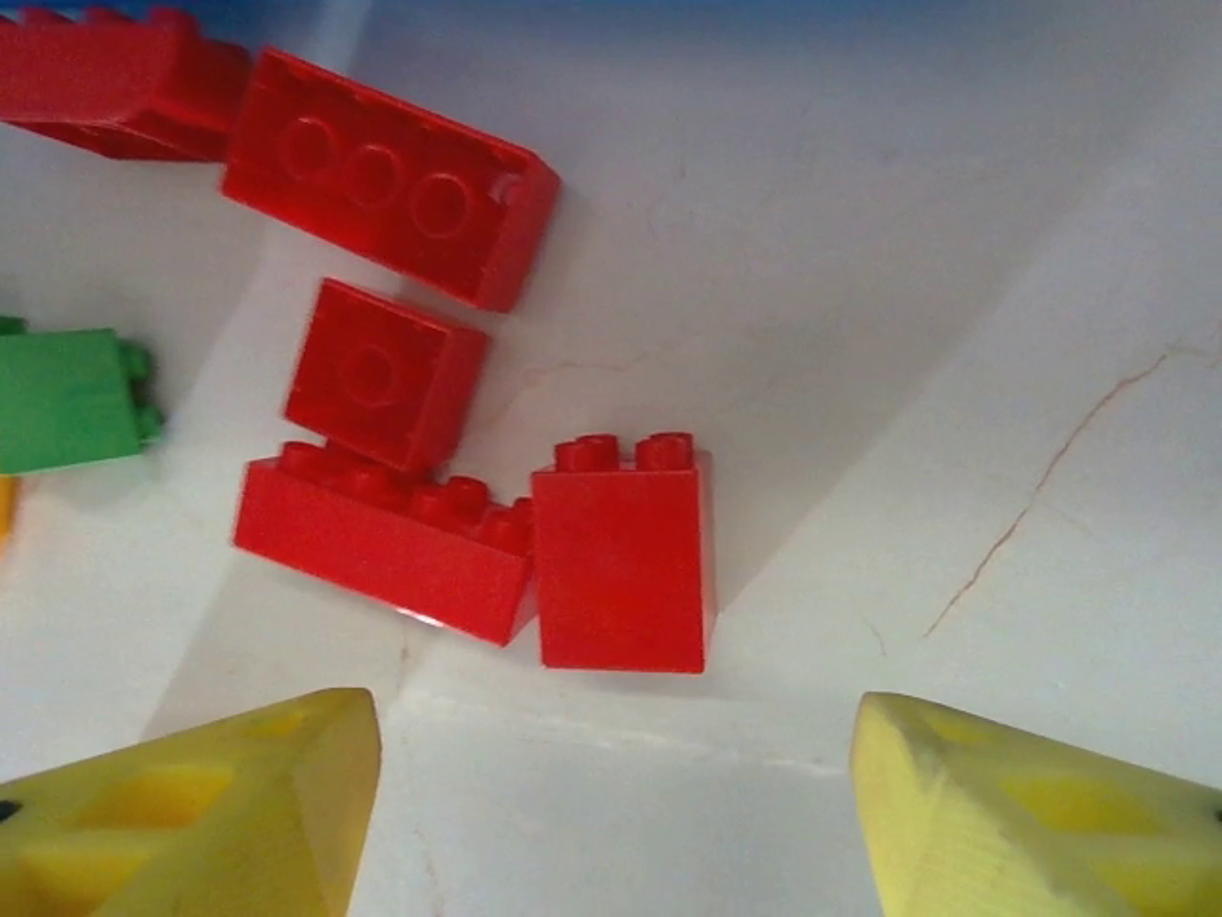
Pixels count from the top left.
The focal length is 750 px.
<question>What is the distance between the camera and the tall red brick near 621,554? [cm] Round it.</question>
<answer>14 centimetres.</answer>
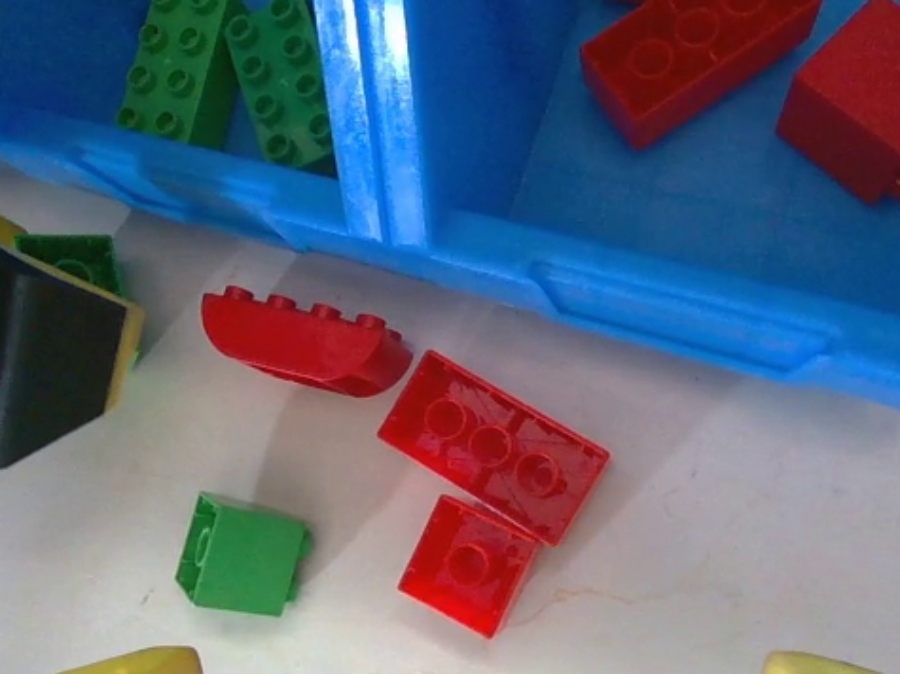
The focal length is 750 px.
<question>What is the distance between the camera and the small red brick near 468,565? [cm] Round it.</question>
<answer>22 centimetres.</answer>
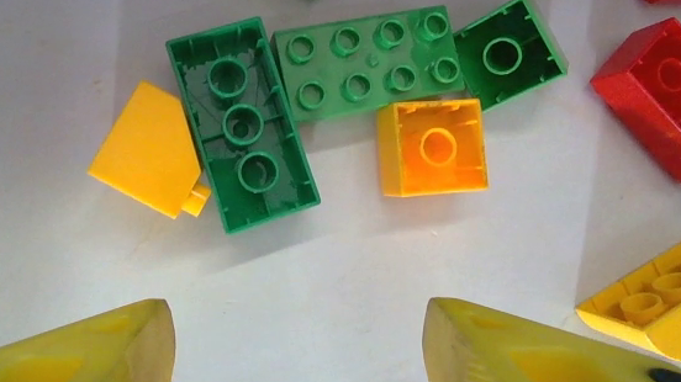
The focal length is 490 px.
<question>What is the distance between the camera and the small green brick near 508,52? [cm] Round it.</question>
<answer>18 centimetres.</answer>
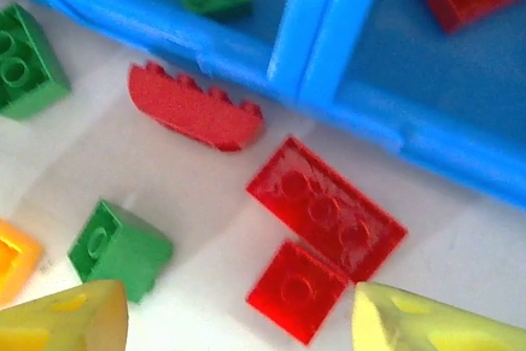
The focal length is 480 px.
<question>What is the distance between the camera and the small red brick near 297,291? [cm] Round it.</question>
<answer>20 centimetres.</answer>
